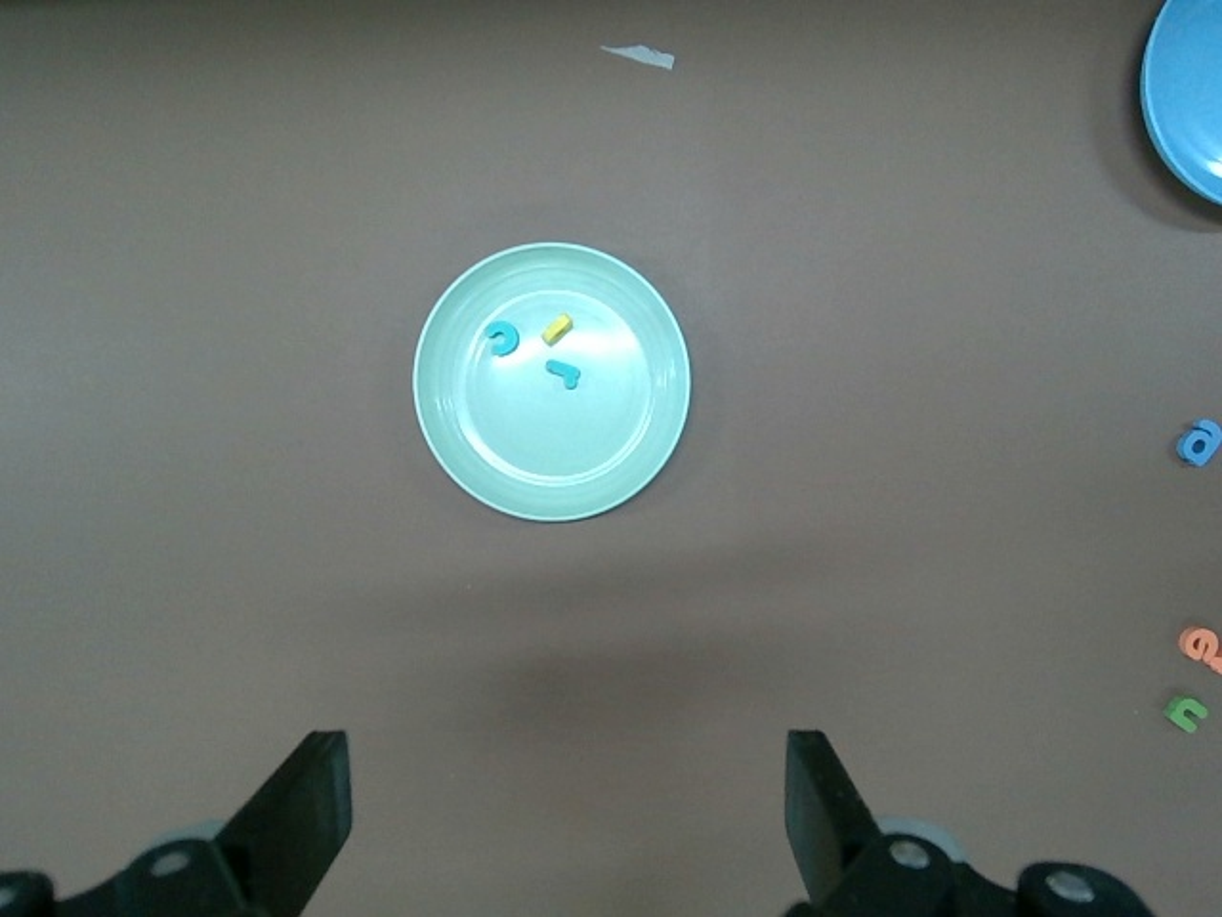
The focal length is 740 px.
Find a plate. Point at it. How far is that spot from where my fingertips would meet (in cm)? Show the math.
Where the fingertips would meet: pixel (570, 746), depth ≈ 16.4 cm
Plate: pixel (554, 430), depth ≈ 54.9 cm
Forward = object depth − fingertip depth = 54.9 − 16.4 = 38.5 cm
Right of the fingertips ≈ -3.6 cm
Down from the fingertips ≈ -8.9 cm
Distance = √(forward² + right² + down²) = √(38.5² + (-3.6)² + (-8.9)²) = 39.7 cm
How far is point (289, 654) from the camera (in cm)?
56.2
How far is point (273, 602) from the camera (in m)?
0.560
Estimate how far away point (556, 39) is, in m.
0.537
